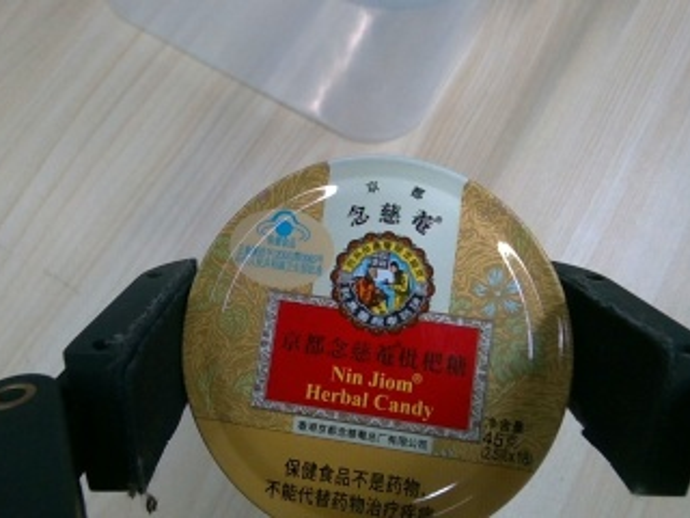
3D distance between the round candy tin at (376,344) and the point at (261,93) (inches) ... 6.9
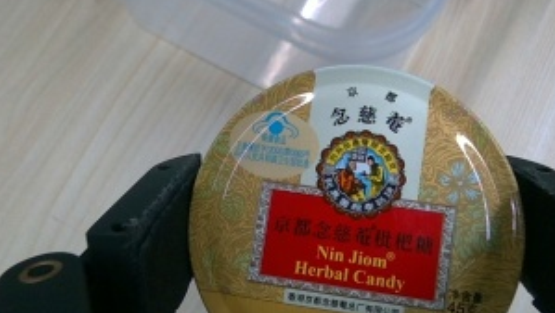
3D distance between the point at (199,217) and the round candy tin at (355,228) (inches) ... 1.2
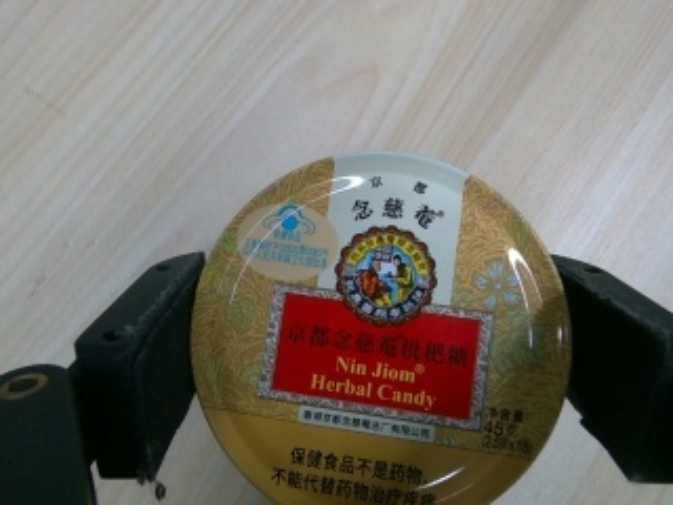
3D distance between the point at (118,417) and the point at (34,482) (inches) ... 0.8
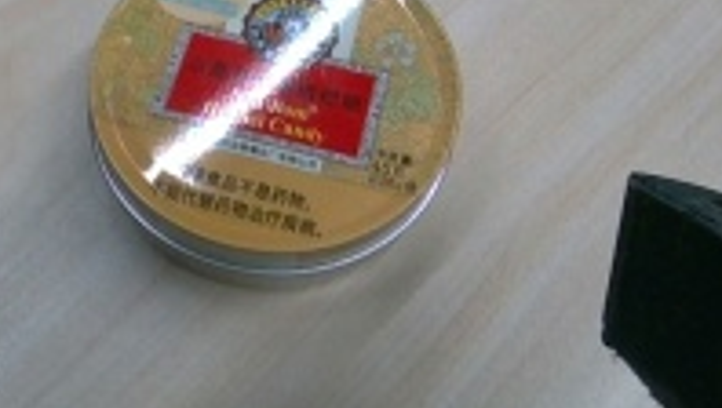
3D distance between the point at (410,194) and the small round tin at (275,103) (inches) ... 1.2
